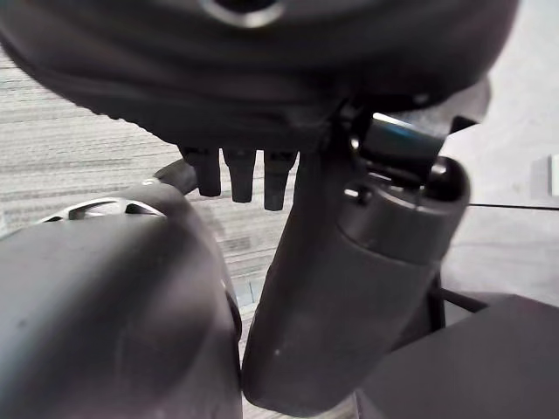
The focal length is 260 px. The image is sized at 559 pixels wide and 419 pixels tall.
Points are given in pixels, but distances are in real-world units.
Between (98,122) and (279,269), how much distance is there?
63.2 cm

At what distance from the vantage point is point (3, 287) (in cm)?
6.6

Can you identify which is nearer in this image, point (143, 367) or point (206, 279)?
point (143, 367)

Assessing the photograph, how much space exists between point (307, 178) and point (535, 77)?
2.490 ft

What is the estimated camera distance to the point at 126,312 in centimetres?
6.8

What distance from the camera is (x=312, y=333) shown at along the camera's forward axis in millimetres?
68

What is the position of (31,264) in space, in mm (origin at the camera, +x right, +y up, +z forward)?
(-73, -14, 77)

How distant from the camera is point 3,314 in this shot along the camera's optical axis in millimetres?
58

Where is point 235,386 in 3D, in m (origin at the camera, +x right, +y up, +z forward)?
(-0.014, -0.055, 0.086)

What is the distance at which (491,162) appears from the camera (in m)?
0.653

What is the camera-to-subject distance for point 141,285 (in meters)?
0.077

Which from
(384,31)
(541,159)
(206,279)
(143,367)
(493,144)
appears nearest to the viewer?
(384,31)

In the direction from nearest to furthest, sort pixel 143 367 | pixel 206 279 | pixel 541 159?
1. pixel 143 367
2. pixel 206 279
3. pixel 541 159

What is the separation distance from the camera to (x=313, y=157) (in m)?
0.066

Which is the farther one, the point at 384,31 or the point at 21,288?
the point at 21,288

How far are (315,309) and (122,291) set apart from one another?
53mm

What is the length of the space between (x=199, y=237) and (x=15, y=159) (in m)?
0.608

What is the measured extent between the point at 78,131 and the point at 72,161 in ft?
0.206

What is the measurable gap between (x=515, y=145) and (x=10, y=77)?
1066 mm

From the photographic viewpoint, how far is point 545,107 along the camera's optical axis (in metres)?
0.530

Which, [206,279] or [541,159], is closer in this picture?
[206,279]

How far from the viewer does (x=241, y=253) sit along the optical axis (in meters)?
0.662

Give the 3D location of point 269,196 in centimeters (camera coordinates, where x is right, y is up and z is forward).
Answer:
(-0.5, 1.2, 15.3)
